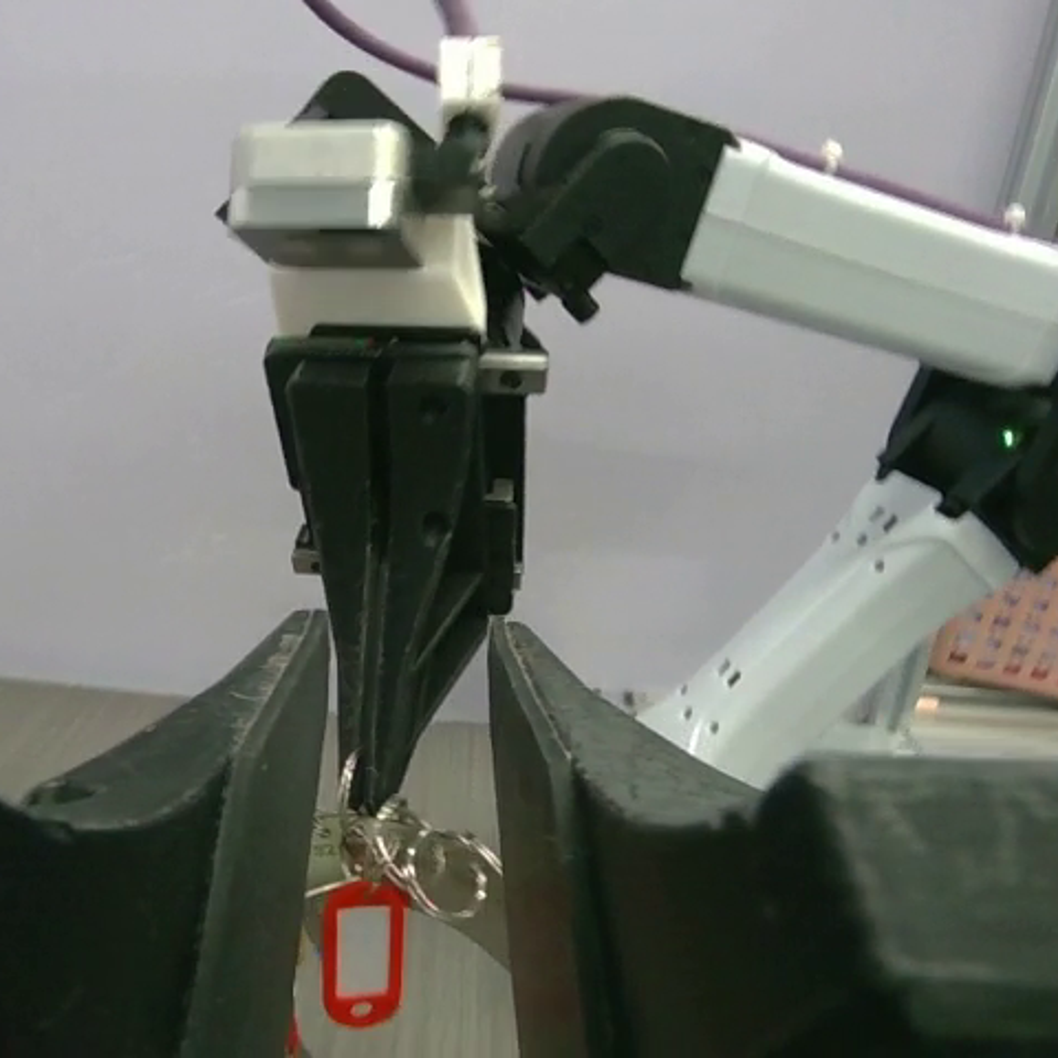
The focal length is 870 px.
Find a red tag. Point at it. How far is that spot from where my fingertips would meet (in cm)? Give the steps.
Where the fingertips would meet: at (403, 631), depth ~ 14.9 cm
Red tag: at (360, 898), depth ~ 21.3 cm
Ahead = object depth - fingertip depth = 21.3 - 14.9 = 6.4 cm
Right of the fingertips ~ -1.2 cm
Down from the fingertips ~ 7.4 cm
Total distance = sqrt(ahead**2 + right**2 + down**2) = sqrt(6.4**2 + (-1.2)**2 + 7.4**2) = 9.9 cm
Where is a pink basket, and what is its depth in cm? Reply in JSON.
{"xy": [1045, 638], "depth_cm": 77.0}
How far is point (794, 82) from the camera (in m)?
0.587
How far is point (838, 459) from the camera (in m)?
0.691
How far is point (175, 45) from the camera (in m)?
0.623
